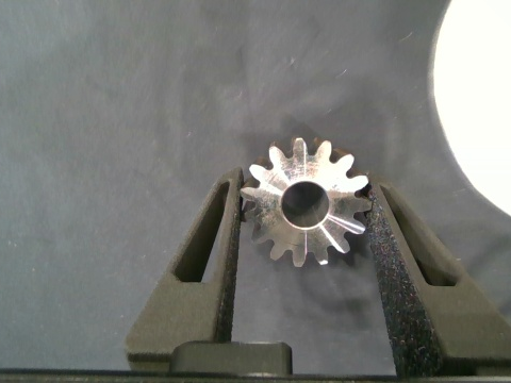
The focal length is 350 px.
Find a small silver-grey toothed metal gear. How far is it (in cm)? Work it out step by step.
Position in the image: (296, 177)
Opposite edges: (294, 140), (322, 264)
Apparent size = sqrt((322 - 294)**2 + (264 - 140)**2) = 127 px
Real size ~ 4.6 cm
Depth = focal length * real size / apparent size = 350 * 4.6 / 127 = 12.7 cm
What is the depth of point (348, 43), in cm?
14.2
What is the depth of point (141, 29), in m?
0.14
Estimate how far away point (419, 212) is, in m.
0.15
